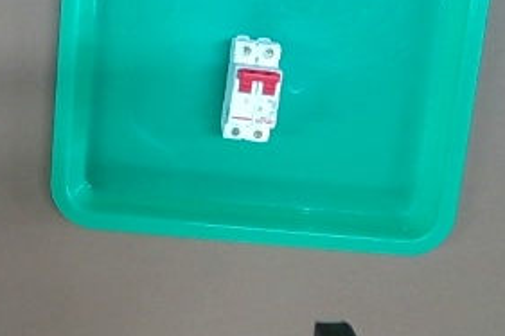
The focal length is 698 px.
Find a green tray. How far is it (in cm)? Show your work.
Location: (115, 63)
Edges: (56, 62), (475, 98)
Span in the image = sqrt((475 - 56)^2 + (98 - 62)^2) = 421 px
Physical span ≈ 33.3 cm
Depth = focal length * physical span / span in the image = 698 * 33.3 / 421 = 55.2 cm
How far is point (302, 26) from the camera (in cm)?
57.2
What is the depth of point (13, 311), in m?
0.62
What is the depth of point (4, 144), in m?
0.60
